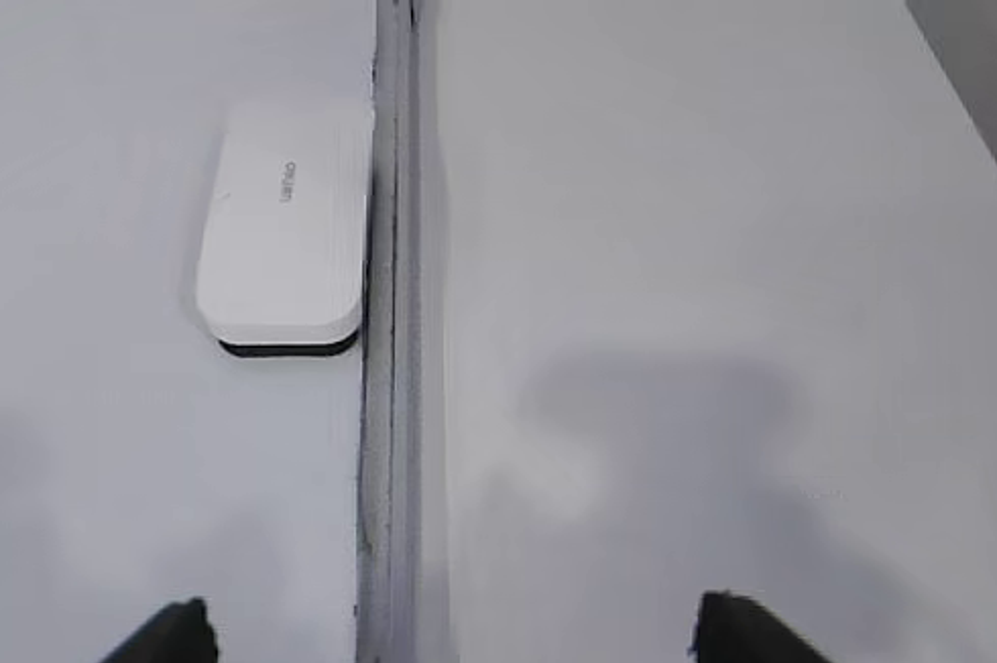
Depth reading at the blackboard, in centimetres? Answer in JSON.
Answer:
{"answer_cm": 39.1}
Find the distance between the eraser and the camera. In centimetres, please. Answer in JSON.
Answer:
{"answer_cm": 37.9}
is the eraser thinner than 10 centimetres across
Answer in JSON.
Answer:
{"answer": true}
